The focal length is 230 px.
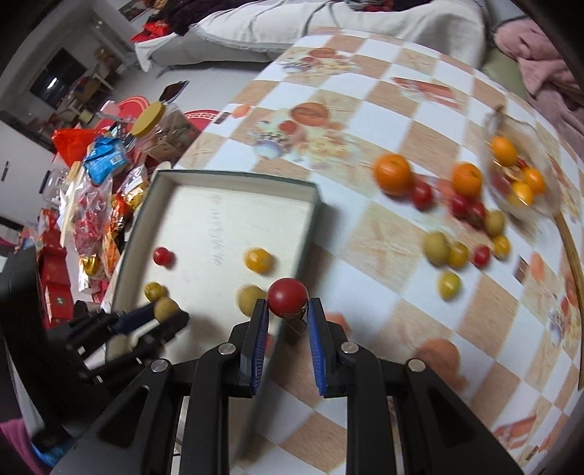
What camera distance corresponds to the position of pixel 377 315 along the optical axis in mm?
173

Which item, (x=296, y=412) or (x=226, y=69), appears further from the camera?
(x=226, y=69)

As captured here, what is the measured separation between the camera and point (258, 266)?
193 millimetres

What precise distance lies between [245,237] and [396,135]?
0.199 metres

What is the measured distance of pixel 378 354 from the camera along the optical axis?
0.164 meters

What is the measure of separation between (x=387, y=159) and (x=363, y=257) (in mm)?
90

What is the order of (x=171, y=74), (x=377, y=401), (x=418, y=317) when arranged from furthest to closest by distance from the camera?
(x=171, y=74)
(x=418, y=317)
(x=377, y=401)

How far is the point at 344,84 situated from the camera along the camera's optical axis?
9.46 inches

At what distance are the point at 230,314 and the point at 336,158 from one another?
191mm

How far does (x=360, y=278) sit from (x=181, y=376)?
6.19 inches

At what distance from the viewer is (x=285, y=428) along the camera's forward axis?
16.7cm

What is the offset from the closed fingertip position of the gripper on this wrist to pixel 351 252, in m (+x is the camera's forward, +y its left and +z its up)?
(0.063, -0.056, 0.034)

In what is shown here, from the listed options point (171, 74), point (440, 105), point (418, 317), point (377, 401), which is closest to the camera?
point (377, 401)

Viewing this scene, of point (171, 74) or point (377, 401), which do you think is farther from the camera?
point (171, 74)

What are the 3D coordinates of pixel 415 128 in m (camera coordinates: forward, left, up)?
(0.199, -0.149, 0.140)

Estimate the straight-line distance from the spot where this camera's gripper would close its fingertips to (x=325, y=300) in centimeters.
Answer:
6.8

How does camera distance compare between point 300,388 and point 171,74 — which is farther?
point 171,74

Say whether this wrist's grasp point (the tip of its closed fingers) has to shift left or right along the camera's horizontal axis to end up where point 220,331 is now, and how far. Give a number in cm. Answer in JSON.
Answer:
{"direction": "left", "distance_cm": 6.6}

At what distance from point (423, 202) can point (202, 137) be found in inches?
11.76

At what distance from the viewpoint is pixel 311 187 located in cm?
18.5

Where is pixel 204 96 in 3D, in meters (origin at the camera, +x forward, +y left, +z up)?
(1.220, 0.569, 1.063)

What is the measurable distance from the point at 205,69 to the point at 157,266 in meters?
1.978

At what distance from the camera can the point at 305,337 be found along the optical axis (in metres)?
0.185

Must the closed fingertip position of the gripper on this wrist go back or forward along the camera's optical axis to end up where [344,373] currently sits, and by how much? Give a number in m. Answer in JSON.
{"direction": "back", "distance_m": 0.059}

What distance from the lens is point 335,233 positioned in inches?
7.87

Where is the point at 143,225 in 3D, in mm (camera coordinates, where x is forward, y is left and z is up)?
(243, 182, 31)

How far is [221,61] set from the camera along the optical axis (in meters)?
1.322
